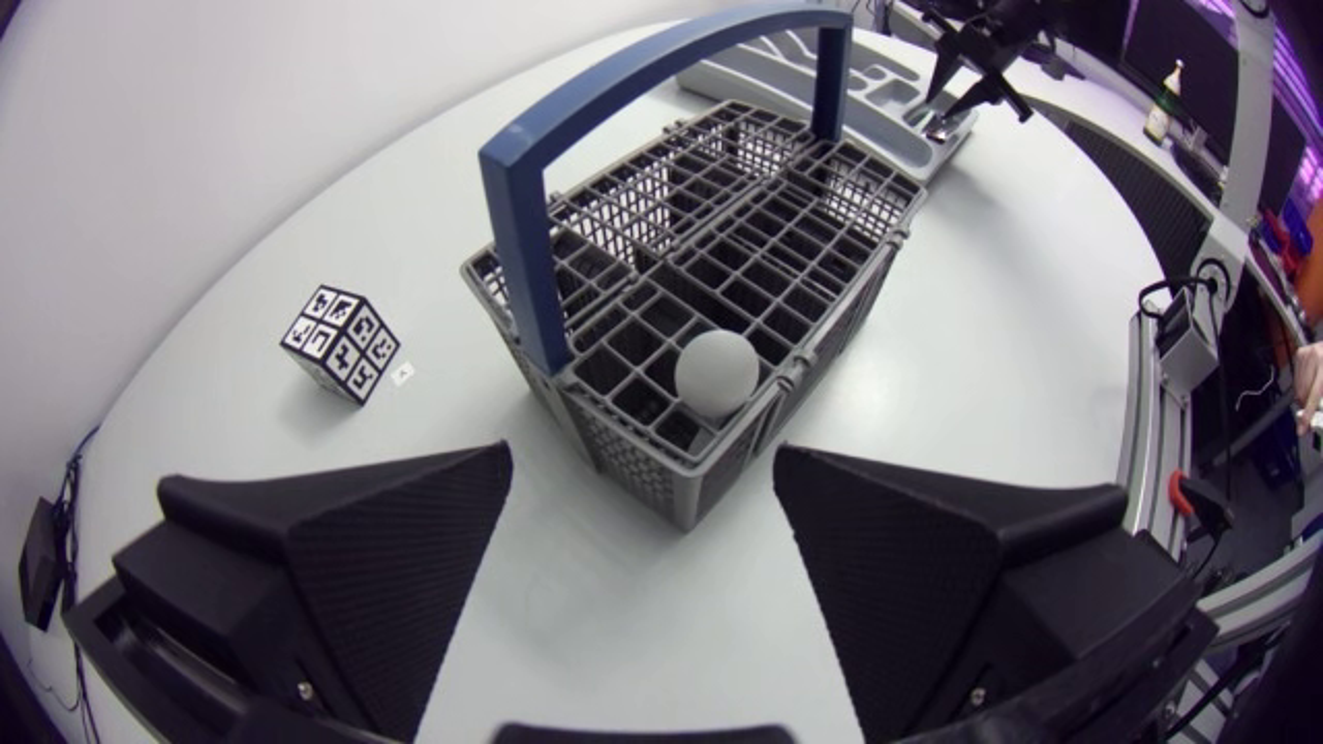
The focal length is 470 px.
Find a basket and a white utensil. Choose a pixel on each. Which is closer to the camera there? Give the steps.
Basket: at (683, 228), depth ≈ 21.5 cm
White utensil: at (720, 373), depth ≈ 14.2 cm
Compare the depths: 14.2 < 21.5
Closer: white utensil
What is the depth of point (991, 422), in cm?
26.3
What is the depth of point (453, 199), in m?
0.444
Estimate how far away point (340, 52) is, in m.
0.418
